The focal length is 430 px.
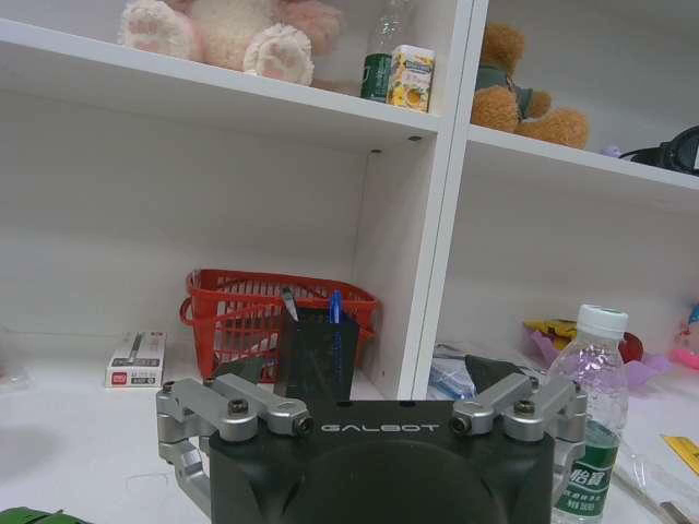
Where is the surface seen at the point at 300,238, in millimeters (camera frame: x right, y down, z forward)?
(-71, -43, 692)

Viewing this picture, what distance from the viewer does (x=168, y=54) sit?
1.398ft

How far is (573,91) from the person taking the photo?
799 mm

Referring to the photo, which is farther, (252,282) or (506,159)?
(252,282)

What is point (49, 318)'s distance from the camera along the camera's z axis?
607 millimetres

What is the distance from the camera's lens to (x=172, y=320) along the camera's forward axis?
65.3 centimetres

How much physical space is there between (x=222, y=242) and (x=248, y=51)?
302 millimetres

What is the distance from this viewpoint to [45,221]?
59.0 cm

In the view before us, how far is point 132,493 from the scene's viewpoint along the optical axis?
0.308 m

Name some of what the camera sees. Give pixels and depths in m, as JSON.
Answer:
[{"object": "black pen holder", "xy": [315, 355], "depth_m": 0.446}, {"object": "red basket", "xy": [235, 317], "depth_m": 0.493}, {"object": "green label", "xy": [595, 437], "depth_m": 0.304}]

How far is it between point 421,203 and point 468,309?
36.6 centimetres

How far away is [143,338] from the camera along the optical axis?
0.574m

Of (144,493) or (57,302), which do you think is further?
(57,302)

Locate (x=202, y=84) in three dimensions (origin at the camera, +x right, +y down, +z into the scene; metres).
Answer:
(-0.136, -0.173, 0.407)

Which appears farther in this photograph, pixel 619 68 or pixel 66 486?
pixel 619 68

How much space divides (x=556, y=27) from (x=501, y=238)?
393 mm

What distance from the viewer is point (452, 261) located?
2.553ft

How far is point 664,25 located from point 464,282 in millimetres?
628
